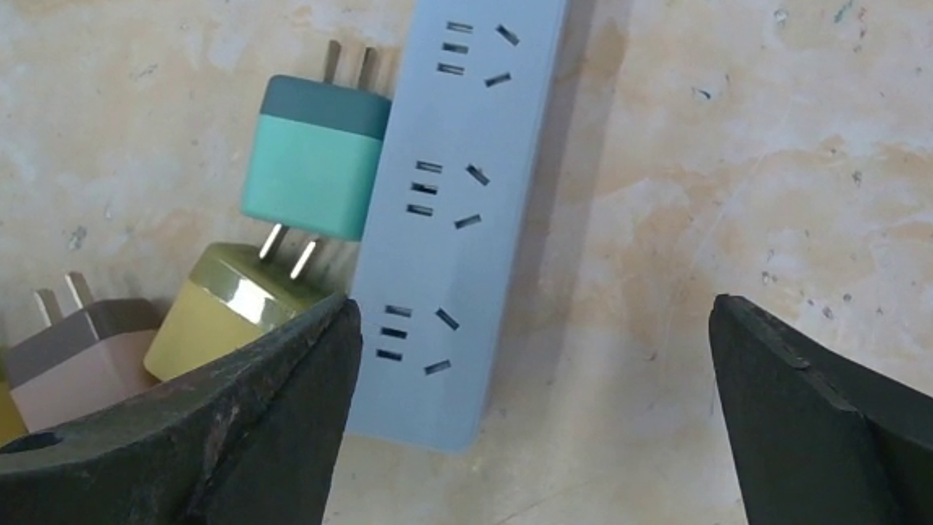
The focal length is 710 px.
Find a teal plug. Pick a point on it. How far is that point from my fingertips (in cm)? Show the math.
Where the fingertips would meet: pixel (539, 308), depth ≈ 14.9 cm
Teal plug: pixel (321, 125), depth ≈ 21.3 cm
Forward = object depth - fingertip depth = 21.3 - 14.9 = 6.4 cm
Right of the fingertips ≈ -6.8 cm
Down from the fingertips ≈ -4.6 cm
Total distance = √(forward² + right² + down²) = √(6.4² + (-6.8)² + (-4.6)²) = 10.4 cm
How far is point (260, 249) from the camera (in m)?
0.23
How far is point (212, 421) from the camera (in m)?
0.08
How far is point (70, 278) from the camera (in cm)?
22.9
